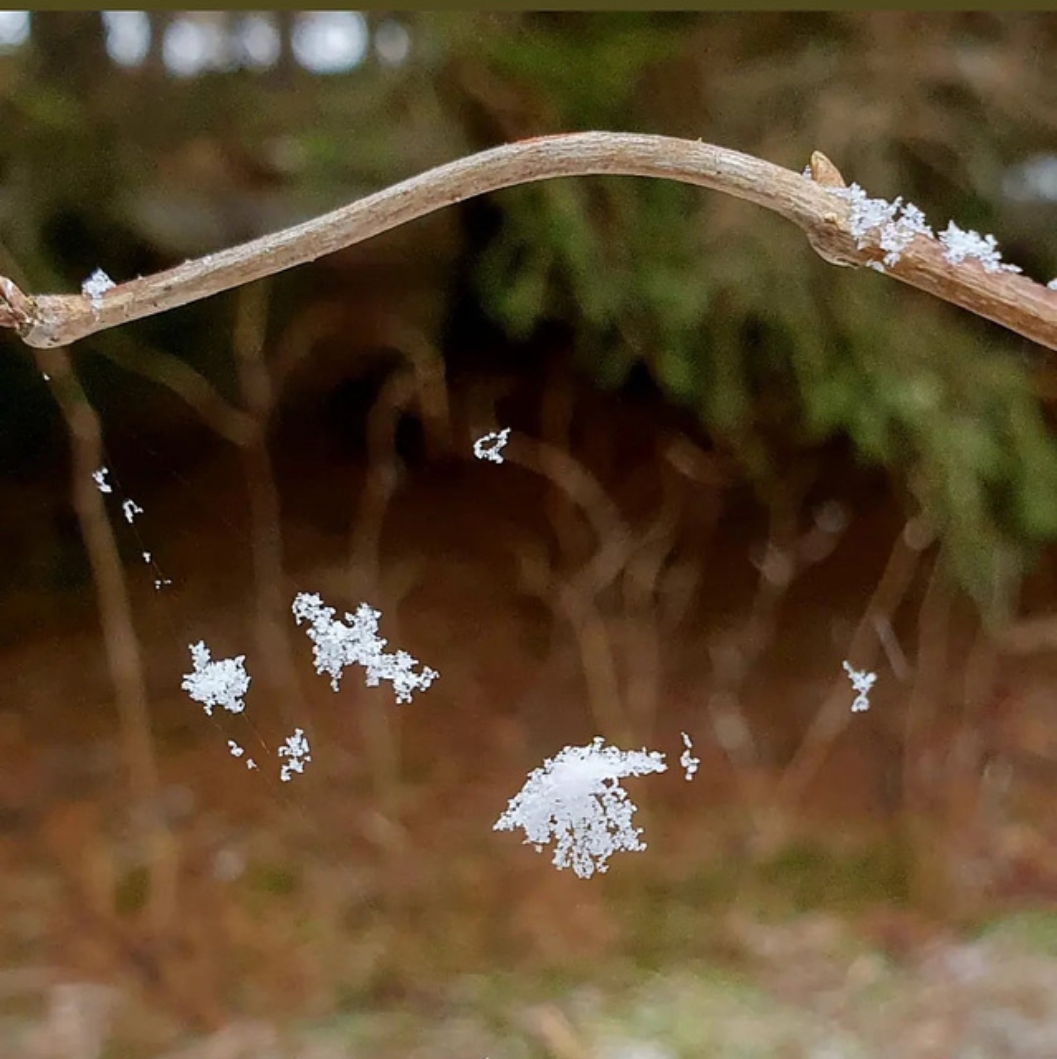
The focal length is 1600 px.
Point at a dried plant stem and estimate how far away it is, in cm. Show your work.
Position in the image: (116, 622)
Endpoints: (62, 349), (166, 920)
Apparent size = sqrt((166 - 62)^2 + (920 - 349)^2) = 580 px
Real size: about 20.0 cm
Distance = focal length * real size / apparent size = 1600 * 20.0 / 580 = 55.2 cm
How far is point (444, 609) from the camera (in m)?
0.557
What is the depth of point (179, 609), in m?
0.535
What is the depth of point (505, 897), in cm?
57.2
